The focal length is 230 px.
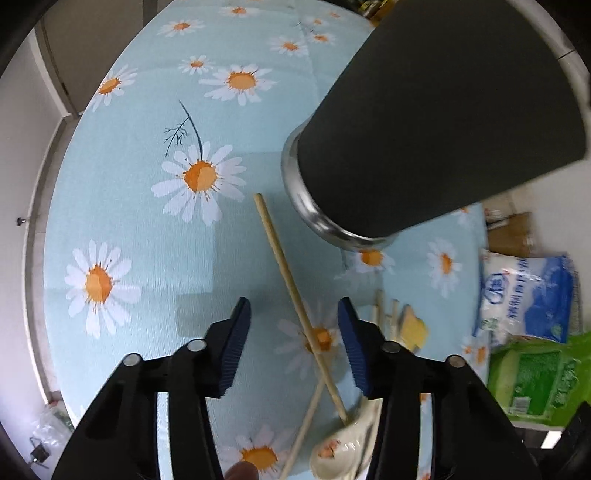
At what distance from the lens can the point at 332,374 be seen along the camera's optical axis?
0.148 meters

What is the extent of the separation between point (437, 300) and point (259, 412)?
189mm

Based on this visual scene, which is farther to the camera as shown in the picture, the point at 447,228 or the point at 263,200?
the point at 447,228

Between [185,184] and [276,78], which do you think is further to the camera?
[276,78]

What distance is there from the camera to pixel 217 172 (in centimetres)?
15.0

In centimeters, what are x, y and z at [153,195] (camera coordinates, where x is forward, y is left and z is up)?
(13.3, 10.0, 3.6)

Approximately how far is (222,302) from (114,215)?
10.0 cm

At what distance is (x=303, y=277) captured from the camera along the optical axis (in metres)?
0.156

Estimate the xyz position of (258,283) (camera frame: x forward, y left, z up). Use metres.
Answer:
(0.146, 0.026, -0.023)

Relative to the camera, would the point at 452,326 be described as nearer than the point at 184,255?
No

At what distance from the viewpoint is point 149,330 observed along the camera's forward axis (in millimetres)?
117

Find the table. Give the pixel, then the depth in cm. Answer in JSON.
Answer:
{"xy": [122, 206], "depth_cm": 12.4}

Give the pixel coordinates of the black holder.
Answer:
[436,121]

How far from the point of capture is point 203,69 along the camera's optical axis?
0.532 feet

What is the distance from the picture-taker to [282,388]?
13.6cm

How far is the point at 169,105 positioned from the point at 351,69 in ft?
0.506

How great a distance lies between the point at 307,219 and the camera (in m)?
0.164

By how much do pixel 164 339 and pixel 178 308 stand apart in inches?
0.92

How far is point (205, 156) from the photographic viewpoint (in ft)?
0.491
